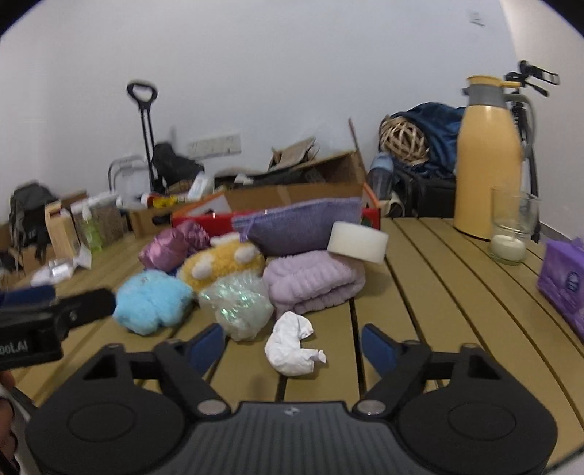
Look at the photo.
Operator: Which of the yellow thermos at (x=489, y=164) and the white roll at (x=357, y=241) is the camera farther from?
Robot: That's the yellow thermos.
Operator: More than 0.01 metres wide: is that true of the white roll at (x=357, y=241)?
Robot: Yes
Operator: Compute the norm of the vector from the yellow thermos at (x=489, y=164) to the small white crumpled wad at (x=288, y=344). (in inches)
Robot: approx 17 inches
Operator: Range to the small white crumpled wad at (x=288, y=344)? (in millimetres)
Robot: Its depth is about 200 millimetres.
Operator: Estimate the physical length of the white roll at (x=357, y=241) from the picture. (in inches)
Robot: Estimated 2 inches.
